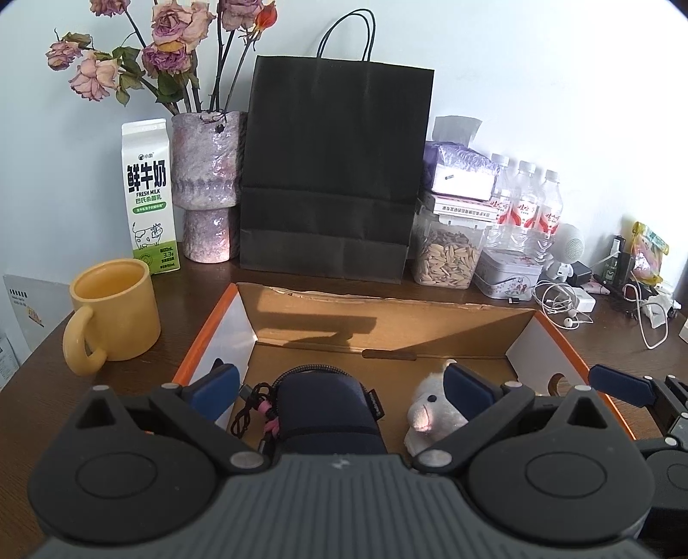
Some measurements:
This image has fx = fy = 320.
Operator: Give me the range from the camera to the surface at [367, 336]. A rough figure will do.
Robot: It's about 33 centimeters away.
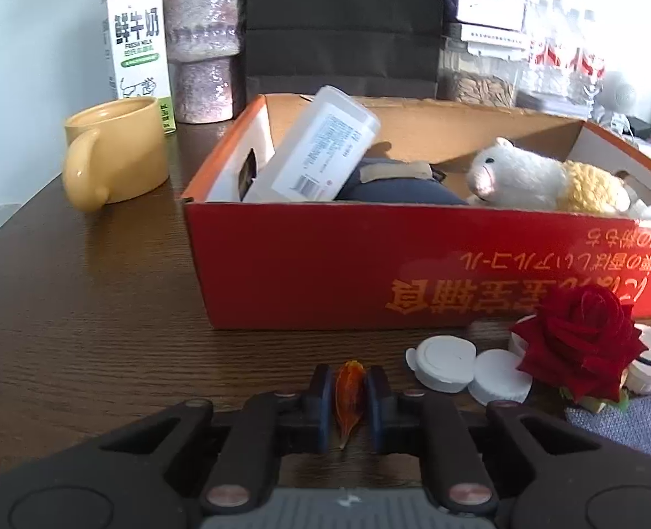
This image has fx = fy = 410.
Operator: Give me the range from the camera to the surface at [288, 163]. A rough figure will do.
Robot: It's about 21 centimeters away.
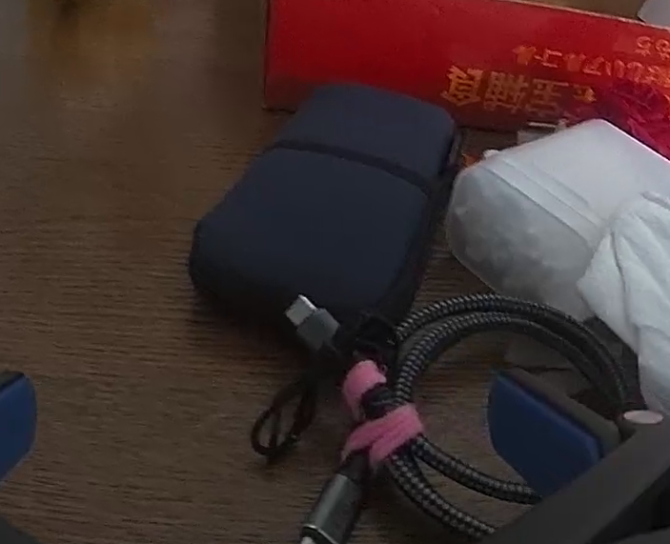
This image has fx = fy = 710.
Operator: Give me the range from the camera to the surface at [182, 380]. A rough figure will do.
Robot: It's about 21 centimeters away.
